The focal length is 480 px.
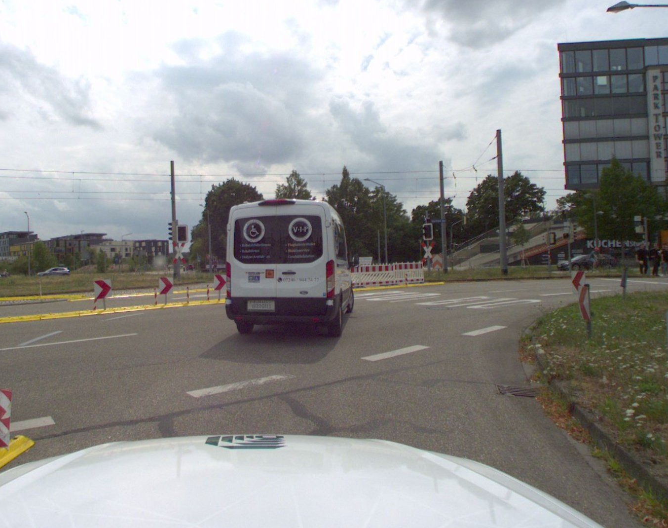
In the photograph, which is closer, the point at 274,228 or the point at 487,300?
the point at 274,228

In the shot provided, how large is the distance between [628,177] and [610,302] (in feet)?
158

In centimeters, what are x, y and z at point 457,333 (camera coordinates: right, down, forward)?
(215, 126, 955)

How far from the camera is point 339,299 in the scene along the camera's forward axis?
959cm

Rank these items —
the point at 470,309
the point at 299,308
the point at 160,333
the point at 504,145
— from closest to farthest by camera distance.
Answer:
the point at 299,308, the point at 160,333, the point at 470,309, the point at 504,145

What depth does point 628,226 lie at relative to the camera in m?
56.4

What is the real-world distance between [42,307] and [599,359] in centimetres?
1367

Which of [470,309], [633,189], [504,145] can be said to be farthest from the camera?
[633,189]

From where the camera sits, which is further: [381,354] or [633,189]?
[633,189]

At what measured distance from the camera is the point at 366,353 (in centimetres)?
766

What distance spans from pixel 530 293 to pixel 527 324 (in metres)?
9.11

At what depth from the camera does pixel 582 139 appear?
70.2 metres

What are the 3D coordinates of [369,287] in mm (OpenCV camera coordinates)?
(1314, 1015, 21676)

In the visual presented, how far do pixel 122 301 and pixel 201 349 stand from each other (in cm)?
945

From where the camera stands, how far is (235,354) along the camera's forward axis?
303 inches

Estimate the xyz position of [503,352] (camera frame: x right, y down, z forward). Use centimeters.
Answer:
(241, 130, 785)

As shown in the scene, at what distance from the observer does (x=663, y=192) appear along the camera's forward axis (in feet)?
183

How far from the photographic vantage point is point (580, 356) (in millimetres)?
6249

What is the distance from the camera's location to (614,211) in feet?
177

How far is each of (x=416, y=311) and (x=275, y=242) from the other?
6.00 meters

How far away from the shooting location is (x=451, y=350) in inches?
314

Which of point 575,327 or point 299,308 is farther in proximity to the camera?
point 575,327

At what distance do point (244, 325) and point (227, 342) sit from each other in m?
0.76
